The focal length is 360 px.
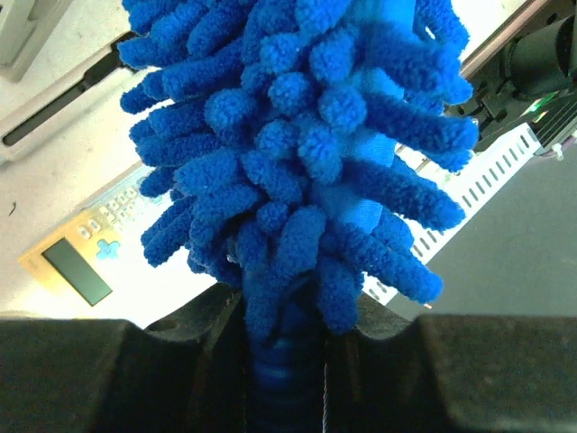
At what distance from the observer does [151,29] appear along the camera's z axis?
89 mm

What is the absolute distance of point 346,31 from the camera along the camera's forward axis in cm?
7.2

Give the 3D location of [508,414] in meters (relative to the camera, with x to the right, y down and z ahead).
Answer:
(0.018, 0.016, 0.029)

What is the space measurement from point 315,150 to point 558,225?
464 millimetres

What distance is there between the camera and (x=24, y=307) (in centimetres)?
29.8

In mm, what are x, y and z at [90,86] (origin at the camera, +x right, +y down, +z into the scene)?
(-159, -104, 281)

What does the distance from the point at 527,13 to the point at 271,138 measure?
442 millimetres

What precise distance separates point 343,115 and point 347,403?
0.058 metres

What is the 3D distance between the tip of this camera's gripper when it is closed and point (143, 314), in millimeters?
224

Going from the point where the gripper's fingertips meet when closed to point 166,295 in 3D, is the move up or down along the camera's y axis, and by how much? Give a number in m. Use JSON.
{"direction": "down", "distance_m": 0.054}

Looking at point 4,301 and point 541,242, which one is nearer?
point 4,301

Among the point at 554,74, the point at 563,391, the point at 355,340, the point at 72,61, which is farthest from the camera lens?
the point at 554,74

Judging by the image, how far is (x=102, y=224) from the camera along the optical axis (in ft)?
0.957

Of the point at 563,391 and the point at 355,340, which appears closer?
the point at 563,391

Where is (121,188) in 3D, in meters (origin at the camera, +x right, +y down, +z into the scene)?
(-0.141, -0.024, 0.296)

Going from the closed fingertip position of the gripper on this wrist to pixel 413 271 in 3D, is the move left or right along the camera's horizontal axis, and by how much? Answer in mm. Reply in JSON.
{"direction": "right", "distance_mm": 29}

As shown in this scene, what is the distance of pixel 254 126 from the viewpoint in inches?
3.24

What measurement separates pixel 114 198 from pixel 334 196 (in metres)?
0.264

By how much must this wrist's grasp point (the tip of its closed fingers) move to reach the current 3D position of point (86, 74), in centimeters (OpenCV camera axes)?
(-15.9, -13.0, 12.8)

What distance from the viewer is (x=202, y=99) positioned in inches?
3.54

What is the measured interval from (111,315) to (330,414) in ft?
0.903

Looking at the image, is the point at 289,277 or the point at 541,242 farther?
the point at 541,242

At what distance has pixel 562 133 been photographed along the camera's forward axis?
15.73 inches

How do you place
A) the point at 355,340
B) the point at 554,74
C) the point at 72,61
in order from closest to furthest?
1. the point at 355,340
2. the point at 72,61
3. the point at 554,74

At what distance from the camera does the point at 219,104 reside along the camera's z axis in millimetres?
78

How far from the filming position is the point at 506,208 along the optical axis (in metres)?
0.396

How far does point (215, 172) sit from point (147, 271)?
0.859ft
